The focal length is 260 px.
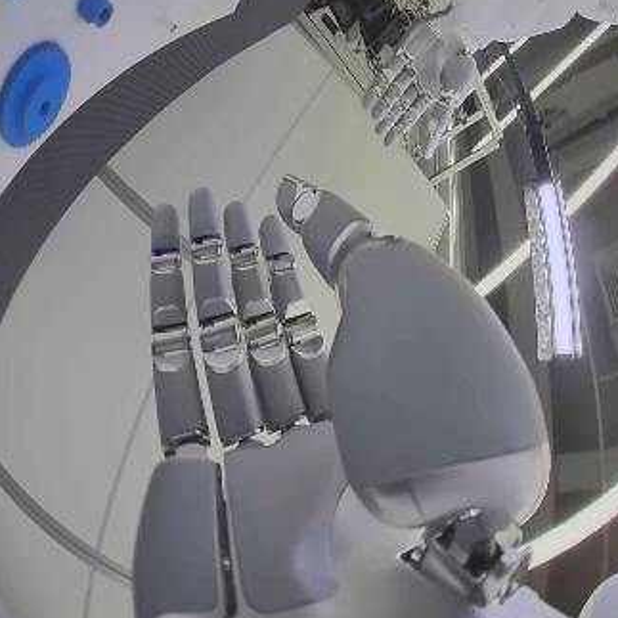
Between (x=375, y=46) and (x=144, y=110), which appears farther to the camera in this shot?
(x=375, y=46)

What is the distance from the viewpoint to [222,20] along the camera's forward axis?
0.274 m

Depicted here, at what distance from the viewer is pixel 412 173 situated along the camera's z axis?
1.101 metres

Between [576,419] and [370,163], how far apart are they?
2.127 meters

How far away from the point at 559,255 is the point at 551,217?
0.267ft

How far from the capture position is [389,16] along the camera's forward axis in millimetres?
1131

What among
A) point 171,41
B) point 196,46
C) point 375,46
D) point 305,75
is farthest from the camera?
point 375,46

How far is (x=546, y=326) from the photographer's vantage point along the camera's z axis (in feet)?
1.426

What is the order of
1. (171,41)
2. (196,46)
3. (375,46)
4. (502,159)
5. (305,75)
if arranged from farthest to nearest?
(502,159), (375,46), (305,75), (196,46), (171,41)

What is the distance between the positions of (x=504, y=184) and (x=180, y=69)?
2.808 meters

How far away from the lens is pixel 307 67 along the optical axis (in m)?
0.912

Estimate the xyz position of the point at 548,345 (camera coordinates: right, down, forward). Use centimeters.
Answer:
(53.7, 8.8, 42.8)

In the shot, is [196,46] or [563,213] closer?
[196,46]

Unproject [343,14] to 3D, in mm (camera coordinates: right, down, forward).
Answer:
(151, -1481, 1189)

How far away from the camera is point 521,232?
174.7cm

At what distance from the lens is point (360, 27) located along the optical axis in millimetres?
1229

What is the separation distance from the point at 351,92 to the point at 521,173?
207.8 cm

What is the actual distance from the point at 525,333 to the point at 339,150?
1.908 m

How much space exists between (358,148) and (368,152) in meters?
0.048

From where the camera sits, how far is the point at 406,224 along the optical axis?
117.7 centimetres

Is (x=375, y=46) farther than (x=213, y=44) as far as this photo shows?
Yes

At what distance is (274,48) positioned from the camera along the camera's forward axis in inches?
33.01

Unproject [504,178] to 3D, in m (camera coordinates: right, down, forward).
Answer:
(1.960, -1.028, 1.978)
